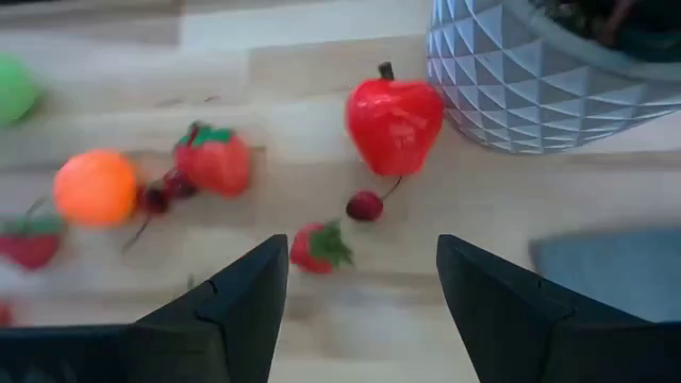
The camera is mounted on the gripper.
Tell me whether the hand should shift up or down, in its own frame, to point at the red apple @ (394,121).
Up.

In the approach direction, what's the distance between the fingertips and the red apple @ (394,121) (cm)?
9.3 centimetres.

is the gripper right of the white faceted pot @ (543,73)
No.

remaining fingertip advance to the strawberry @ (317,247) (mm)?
89 millimetres.

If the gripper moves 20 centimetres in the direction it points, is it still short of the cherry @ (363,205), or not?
No.

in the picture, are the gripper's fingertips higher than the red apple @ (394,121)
No.

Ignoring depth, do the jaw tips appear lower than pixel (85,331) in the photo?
No.

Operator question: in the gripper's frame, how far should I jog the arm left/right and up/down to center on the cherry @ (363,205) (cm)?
Right by 0.5 centimetres and down by 3.2 centimetres.

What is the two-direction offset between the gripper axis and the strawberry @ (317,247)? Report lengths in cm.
Left by 2.3 centimetres and down by 5.1 centimetres.

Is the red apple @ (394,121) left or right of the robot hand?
Right.

